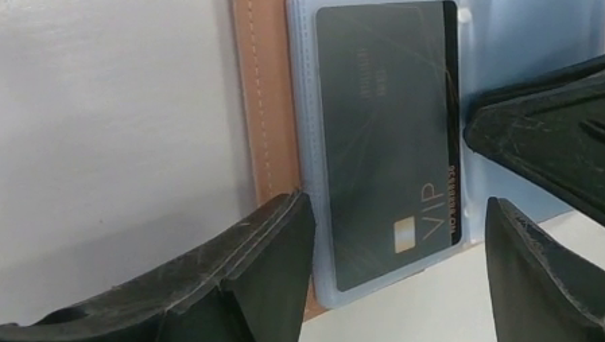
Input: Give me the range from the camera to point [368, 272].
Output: The distance between the lens and point [368, 272] is 0.190 metres.
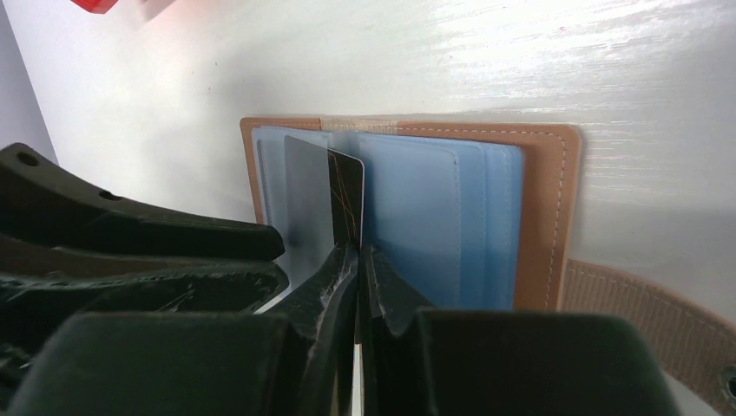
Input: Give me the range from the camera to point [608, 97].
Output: The distance between the lens and point [608, 97] is 0.096 metres.
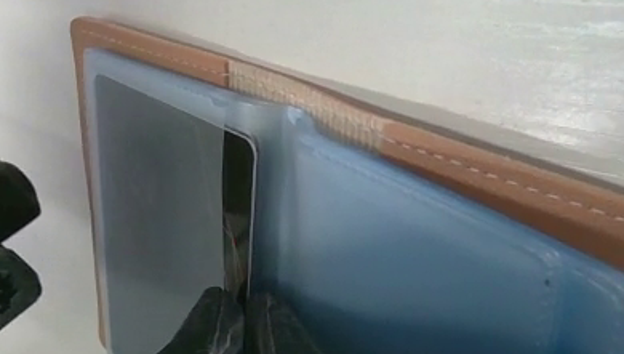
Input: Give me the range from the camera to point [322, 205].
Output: The distance between the lens and point [322, 205] is 0.130 metres.
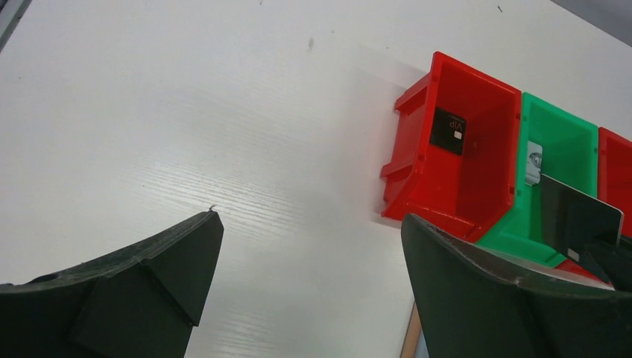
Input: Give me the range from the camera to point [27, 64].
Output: The distance between the lens and point [27, 64] is 0.293 metres.
